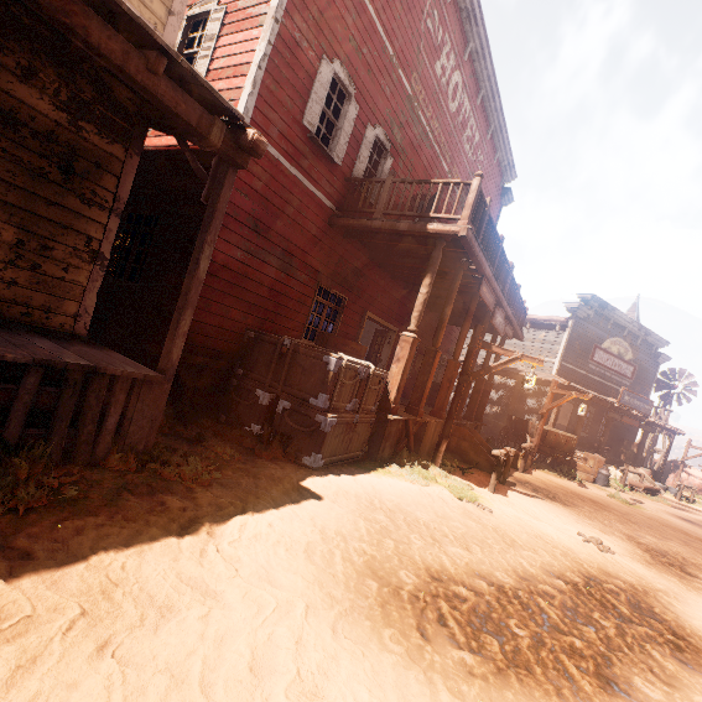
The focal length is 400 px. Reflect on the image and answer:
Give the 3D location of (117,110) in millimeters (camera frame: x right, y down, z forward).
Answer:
(-2949, -3016, 4968)

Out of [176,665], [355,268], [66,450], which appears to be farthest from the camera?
[355,268]

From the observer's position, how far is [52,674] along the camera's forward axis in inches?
66.8

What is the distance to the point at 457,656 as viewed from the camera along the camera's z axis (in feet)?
9.11

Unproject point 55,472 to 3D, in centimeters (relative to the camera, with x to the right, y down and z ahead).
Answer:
(-261, 107, 337)

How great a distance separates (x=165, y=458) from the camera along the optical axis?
4332 millimetres

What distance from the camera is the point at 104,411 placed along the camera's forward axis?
13.5 ft

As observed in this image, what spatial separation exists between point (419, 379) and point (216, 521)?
669 cm

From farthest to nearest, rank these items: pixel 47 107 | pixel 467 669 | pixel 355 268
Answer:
pixel 355 268, pixel 47 107, pixel 467 669

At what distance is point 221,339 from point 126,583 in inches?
212

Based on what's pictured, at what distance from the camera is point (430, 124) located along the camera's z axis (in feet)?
39.8

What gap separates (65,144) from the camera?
181 inches

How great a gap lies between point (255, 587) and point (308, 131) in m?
8.02

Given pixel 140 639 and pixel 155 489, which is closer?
pixel 140 639

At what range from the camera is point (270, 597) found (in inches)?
106

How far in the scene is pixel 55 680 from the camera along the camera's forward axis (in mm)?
1666

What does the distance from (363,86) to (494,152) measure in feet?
35.1

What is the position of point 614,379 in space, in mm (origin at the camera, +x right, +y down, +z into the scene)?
(15596, 1715, 24060)

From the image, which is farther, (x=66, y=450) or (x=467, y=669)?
(x=66, y=450)

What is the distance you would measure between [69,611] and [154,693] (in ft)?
2.29

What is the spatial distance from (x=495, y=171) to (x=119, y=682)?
2065 centimetres

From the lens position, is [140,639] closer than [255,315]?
Yes

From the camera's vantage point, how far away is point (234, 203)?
22.7ft
